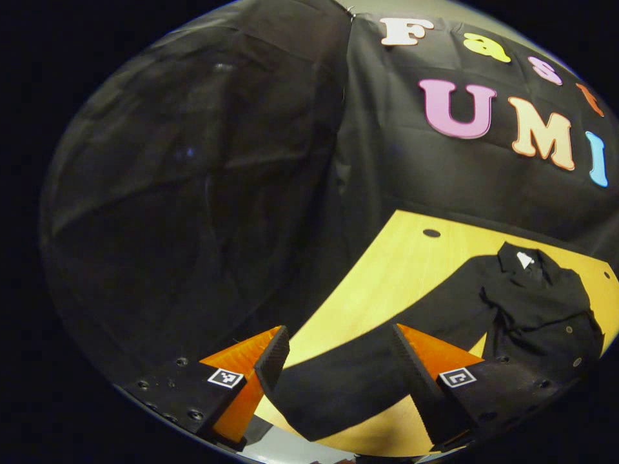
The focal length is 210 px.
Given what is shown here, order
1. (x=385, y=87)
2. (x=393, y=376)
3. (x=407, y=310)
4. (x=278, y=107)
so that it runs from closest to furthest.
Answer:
1. (x=393, y=376)
2. (x=407, y=310)
3. (x=278, y=107)
4. (x=385, y=87)

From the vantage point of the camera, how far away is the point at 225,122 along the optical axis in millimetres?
297

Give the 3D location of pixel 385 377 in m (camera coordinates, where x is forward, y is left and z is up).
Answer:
(0.170, -0.081, -0.196)

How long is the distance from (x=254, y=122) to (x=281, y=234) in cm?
31.3

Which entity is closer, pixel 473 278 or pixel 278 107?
pixel 473 278

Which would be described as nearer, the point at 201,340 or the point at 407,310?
the point at 407,310

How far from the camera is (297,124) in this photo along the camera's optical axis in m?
0.483

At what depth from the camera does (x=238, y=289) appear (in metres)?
0.408

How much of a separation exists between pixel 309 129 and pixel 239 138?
0.276 meters

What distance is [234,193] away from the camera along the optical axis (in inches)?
14.39

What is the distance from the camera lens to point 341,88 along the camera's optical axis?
0.655 meters

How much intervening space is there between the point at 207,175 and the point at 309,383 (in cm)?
37.2

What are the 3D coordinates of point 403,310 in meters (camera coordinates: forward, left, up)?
(0.265, -0.138, -0.136)

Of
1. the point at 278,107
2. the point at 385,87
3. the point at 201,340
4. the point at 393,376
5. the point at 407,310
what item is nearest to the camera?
the point at 393,376

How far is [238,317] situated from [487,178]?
3.151 ft

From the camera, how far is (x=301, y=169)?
54.4 centimetres

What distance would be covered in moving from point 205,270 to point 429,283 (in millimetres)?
407

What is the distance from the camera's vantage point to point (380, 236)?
1.605ft

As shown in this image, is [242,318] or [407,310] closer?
[407,310]

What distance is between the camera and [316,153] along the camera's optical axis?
0.625 metres

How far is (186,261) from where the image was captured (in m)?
0.300

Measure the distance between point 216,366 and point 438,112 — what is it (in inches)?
37.51

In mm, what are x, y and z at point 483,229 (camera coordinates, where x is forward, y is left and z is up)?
(478, -551, 10)
